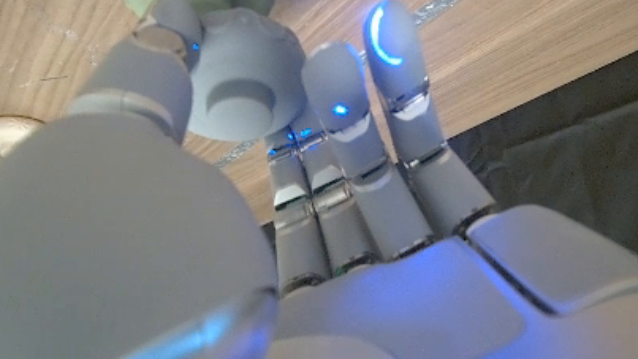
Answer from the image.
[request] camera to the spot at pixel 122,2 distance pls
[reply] 24.4 cm.
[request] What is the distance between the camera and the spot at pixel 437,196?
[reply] 9.9 cm.
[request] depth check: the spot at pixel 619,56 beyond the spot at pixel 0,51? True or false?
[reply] True.
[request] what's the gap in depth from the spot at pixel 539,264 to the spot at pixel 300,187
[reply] 7.5 cm.
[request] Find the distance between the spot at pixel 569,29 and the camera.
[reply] 33.1 cm.
